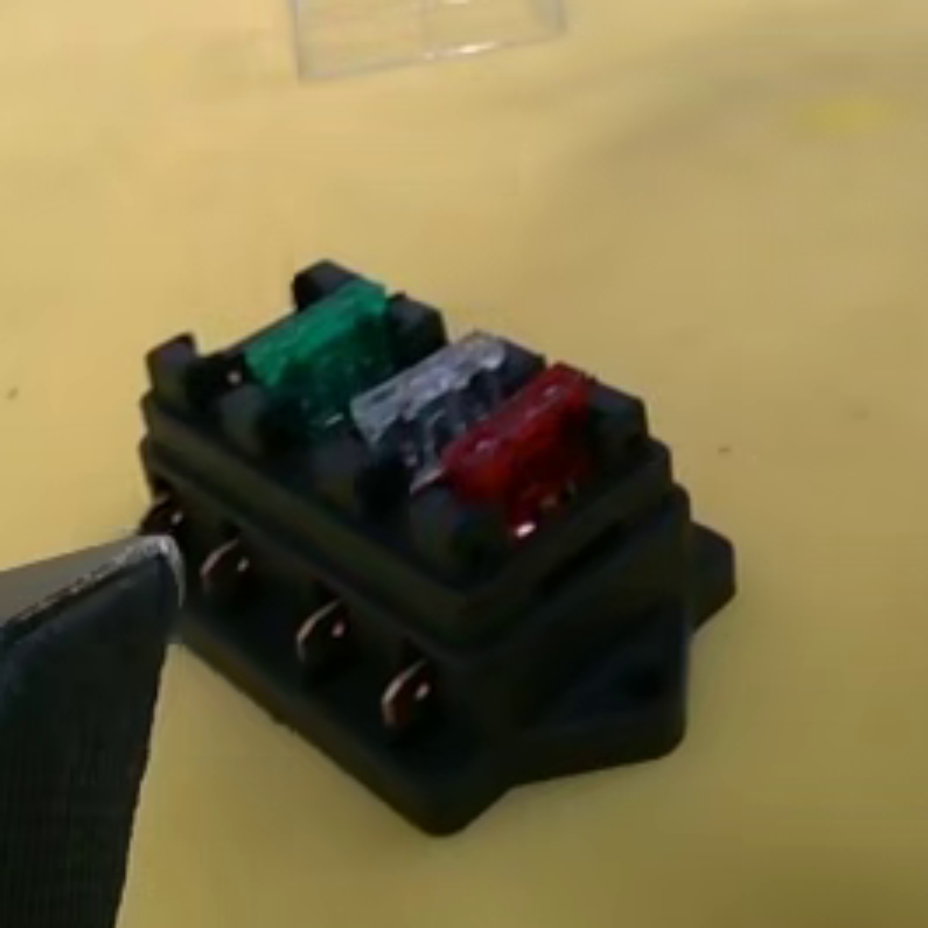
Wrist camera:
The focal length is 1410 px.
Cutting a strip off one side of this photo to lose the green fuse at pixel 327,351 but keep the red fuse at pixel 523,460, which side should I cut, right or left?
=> left
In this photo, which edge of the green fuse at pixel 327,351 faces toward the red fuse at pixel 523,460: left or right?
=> right
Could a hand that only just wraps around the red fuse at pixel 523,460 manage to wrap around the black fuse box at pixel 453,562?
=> no
